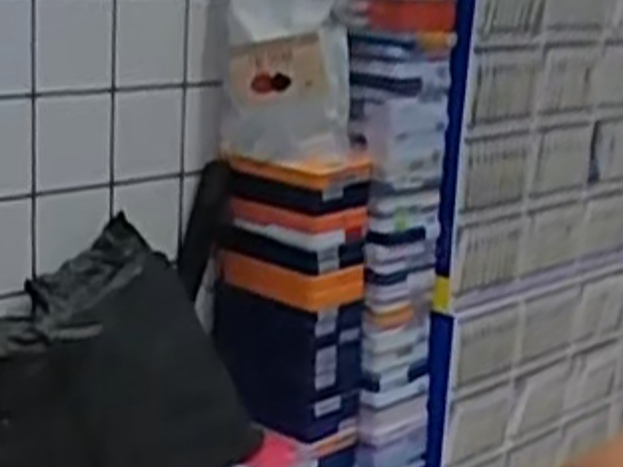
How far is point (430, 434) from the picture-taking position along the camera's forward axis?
5.252 ft

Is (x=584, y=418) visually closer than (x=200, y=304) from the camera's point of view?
No

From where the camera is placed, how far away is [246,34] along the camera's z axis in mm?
1427

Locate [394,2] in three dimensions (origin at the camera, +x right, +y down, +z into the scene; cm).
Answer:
(9.5, -26.6, 145.2)

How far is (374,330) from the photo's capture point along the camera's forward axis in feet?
4.937

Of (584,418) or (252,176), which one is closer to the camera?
(252,176)

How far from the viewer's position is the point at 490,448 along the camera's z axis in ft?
5.459

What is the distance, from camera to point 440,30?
4.901 feet

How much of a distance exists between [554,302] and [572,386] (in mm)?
154

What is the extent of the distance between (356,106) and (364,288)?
0.715 feet

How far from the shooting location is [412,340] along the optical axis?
154.6 centimetres

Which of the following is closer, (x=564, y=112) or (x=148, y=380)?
(x=148, y=380)

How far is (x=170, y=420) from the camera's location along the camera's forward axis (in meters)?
1.385

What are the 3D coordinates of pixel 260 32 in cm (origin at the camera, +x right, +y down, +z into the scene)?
(-5.8, -22.6, 141.3)

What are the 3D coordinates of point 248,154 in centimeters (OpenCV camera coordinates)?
(-7.4, -9.2, 146.2)

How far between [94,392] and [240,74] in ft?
1.332

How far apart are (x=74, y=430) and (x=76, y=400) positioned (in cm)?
3.4

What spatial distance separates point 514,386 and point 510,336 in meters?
0.076

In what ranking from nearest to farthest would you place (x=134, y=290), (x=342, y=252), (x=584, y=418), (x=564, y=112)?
(x=134, y=290) < (x=342, y=252) < (x=564, y=112) < (x=584, y=418)

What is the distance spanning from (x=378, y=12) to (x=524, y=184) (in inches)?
13.71

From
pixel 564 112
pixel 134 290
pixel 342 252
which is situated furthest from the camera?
pixel 564 112

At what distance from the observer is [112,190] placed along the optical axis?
1.404m

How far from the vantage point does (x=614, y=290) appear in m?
1.872
